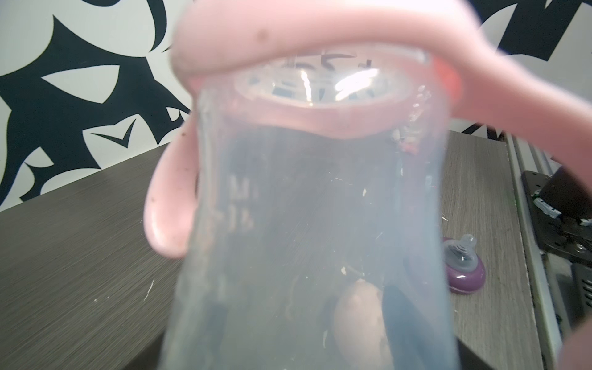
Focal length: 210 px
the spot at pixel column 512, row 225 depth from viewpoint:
12.7 inches.
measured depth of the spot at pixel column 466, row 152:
19.3 inches.
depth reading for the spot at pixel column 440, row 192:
14.9 inches.
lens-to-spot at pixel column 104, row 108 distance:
17.2 inches.
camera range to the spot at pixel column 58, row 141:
15.6 inches.
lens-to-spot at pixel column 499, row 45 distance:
19.4 inches.
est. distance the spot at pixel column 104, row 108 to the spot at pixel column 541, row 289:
30.4 inches.
